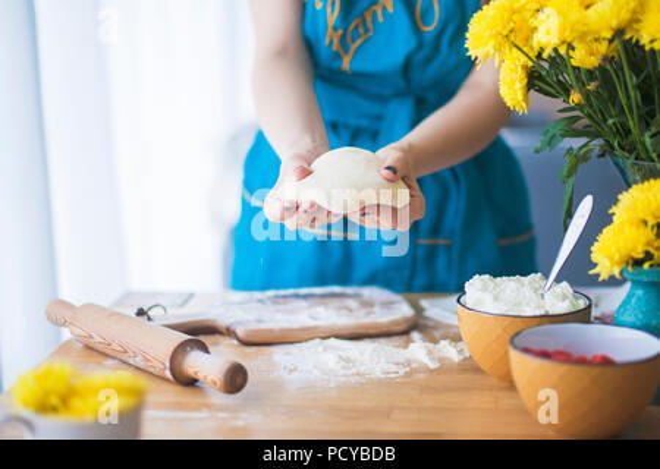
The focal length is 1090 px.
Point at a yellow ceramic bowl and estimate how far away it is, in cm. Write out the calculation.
Location: (500, 333)
Edge pixels: (465, 342), (590, 312)
Size in the image = sqrt((590 - 465)^2 + (342 - 312)^2) = 129 px
Real size: about 15.0 cm
Distance = focal length * real size / size in the image = 1090 * 15.0 / 129 = 126.7 cm
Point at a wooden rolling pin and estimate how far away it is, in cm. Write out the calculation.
Location: (148, 346)
Edge pixels: (46, 308), (245, 383)
Size in the image = sqrt((245 - 46)^2 + (383 - 308)^2) = 213 px
Real size: about 25.9 cm
Distance = focal length * real size / size in the image = 1090 * 25.9 / 213 = 132.5 cm
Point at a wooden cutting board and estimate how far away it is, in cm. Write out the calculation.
Location: (283, 314)
Edge pixels: (113, 308), (412, 314)
Size in the image = sqrt((412 - 113)^2 + (314 - 308)^2) = 299 px
Real size: about 41.8 cm
Distance = focal length * real size / size in the image = 1090 * 41.8 / 299 = 152.4 cm
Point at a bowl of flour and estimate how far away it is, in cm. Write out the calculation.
Location: (512, 314)
Edge pixels: (461, 333), (585, 295)
Size in the image = sqrt((585 - 461)^2 + (333 - 295)^2) = 130 px
Real size: about 15.3 cm
Distance = focal length * real size / size in the image = 1090 * 15.3 / 130 = 128.3 cm
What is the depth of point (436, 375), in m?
1.332
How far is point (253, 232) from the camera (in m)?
1.901
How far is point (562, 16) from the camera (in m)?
1.138
